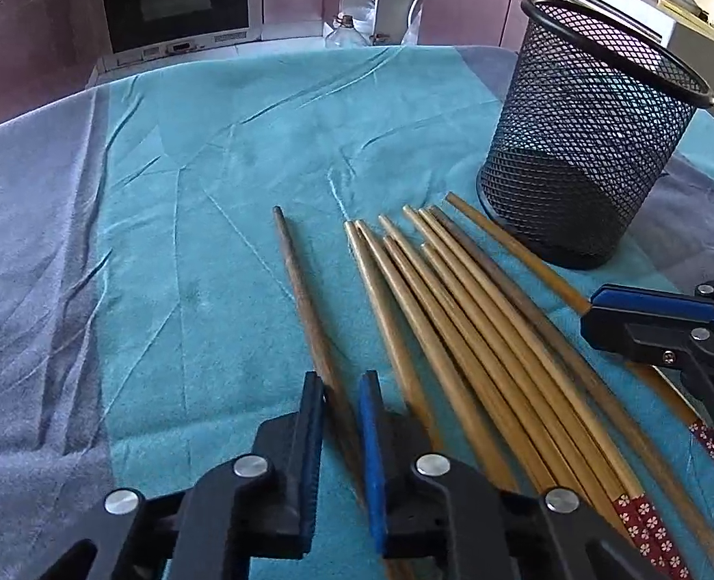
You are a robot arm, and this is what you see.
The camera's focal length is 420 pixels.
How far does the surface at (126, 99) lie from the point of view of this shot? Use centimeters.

Approximately 21.2 centimeters.

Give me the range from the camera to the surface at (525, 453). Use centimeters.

Approximately 11.9 centimeters.

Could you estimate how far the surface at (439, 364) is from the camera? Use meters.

Approximately 0.137 meters.

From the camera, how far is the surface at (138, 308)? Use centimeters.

Approximately 14.0 centimeters.

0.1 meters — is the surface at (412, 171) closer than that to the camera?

No.

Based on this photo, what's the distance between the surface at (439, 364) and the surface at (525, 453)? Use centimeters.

Approximately 4.2 centimeters.

